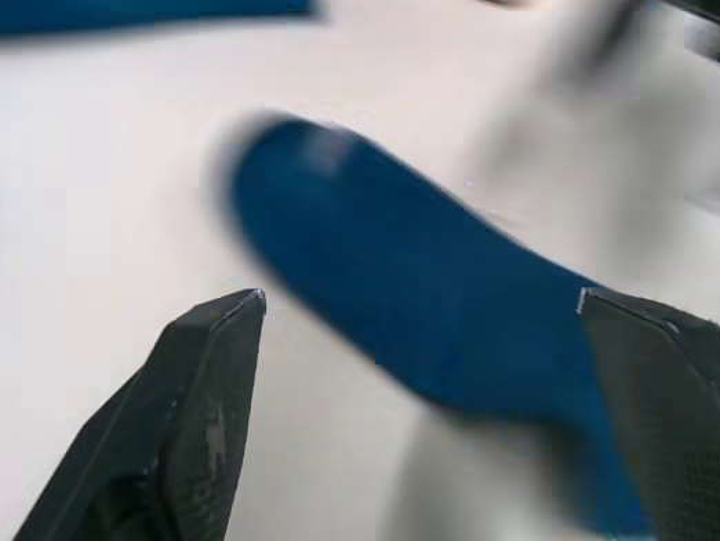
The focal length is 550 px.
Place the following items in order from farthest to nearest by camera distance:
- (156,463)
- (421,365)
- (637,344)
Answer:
(421,365) → (637,344) → (156,463)

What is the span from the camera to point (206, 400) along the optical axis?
0.069 m

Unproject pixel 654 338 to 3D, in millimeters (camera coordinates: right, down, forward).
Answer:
(41, 9, 75)

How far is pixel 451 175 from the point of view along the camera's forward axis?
8.70 inches

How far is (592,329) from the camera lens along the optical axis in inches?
3.75

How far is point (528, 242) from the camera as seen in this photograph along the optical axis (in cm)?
20.4

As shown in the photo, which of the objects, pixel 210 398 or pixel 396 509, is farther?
pixel 396 509

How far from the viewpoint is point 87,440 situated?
0.062 meters

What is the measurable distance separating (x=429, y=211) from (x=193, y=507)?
0.155 meters

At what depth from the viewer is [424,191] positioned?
0.212 m

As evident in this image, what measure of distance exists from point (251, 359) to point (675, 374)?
6.4 centimetres

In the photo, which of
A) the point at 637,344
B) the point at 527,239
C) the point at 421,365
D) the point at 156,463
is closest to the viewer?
the point at 156,463

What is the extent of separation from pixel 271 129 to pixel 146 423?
0.563 ft

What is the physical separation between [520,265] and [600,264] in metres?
0.034

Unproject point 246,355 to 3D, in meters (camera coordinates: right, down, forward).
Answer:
(-0.019, 0.014, 0.090)

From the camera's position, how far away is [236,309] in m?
0.088

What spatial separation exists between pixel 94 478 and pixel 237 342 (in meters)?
0.030

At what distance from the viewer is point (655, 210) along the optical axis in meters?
0.228

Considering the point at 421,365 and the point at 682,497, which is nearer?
the point at 682,497

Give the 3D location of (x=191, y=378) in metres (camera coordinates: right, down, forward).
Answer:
(-0.020, 0.013, 0.067)

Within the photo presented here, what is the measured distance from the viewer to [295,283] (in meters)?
0.175

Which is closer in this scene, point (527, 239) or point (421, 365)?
point (421, 365)
